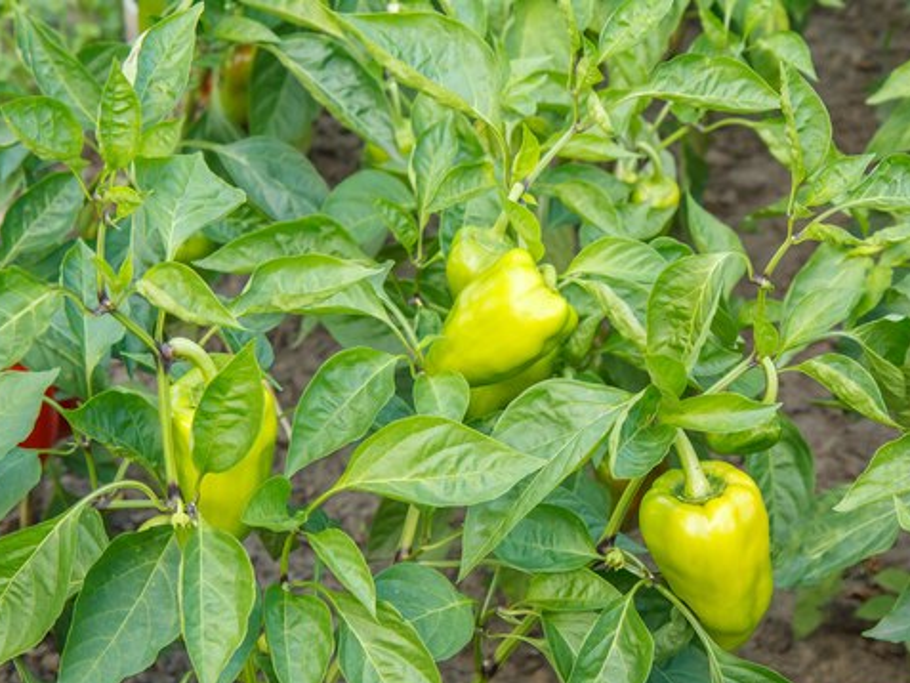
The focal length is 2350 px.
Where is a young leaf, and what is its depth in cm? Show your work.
Location: (434, 464)
Edge pixels: (350, 462), (538, 466)
Size in pixels = √((538 - 350)² + (466 - 462)²) = 188 px
Physical size ≈ 9.1 cm
Depth = focal length × physical size / size in pixels = 2350 × 9.1 / 188 = 113.8 cm
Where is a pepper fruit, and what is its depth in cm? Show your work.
Location: (712, 548)
Edge pixels: (680, 470), (744, 640)
Size in pixels = √((744 - 680)² + (640 - 470)²) = 182 px
Physical size ≈ 9.6 cm
Depth = focal length × physical size / size in pixels = 2350 × 9.6 / 182 = 124.0 cm
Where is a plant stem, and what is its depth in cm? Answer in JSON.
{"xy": [485, 680], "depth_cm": 132.5}
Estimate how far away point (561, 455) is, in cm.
116.2
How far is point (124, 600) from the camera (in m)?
1.15
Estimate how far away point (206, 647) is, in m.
1.09
